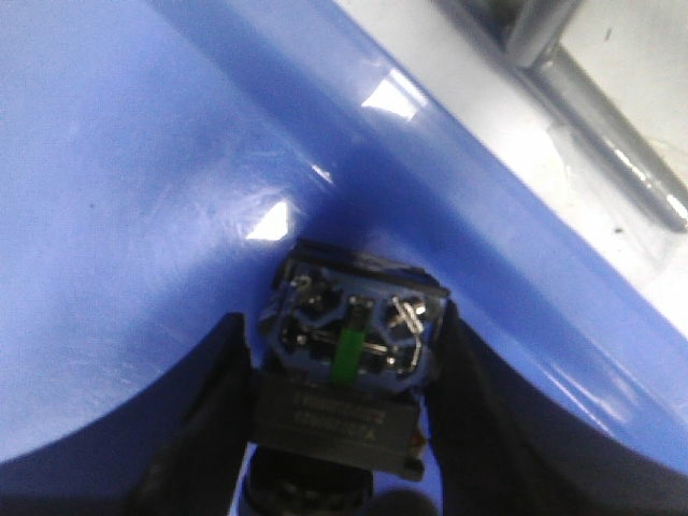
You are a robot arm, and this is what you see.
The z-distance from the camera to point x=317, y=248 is 11.6 centimetres.
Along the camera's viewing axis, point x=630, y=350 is 10.4 centimetres out.
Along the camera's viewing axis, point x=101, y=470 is 6.3 centimetres out.
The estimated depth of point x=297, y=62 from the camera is 9.7 centimetres.
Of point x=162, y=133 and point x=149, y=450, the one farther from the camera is point x=162, y=133.
